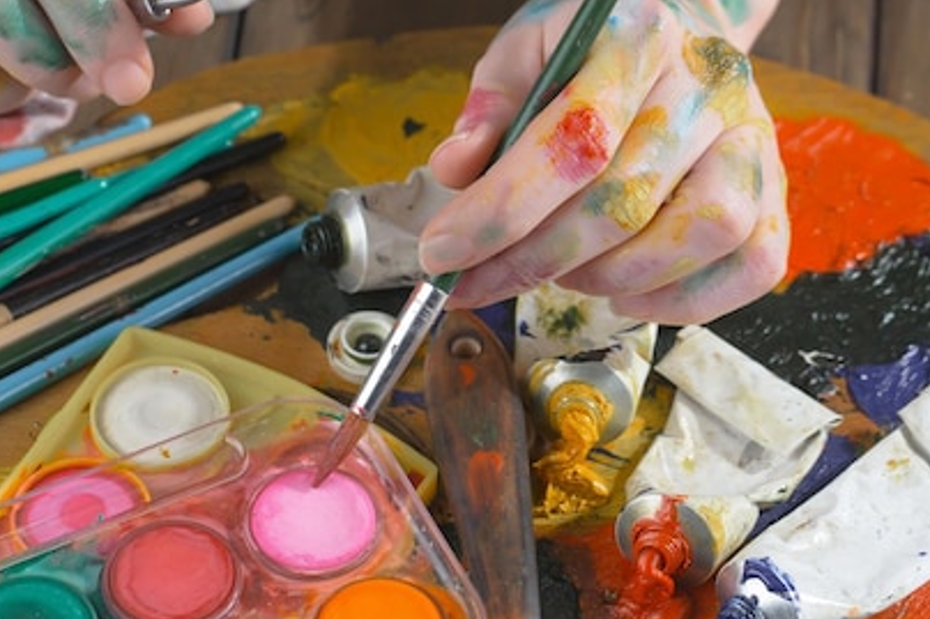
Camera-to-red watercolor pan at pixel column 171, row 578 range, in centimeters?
52.2

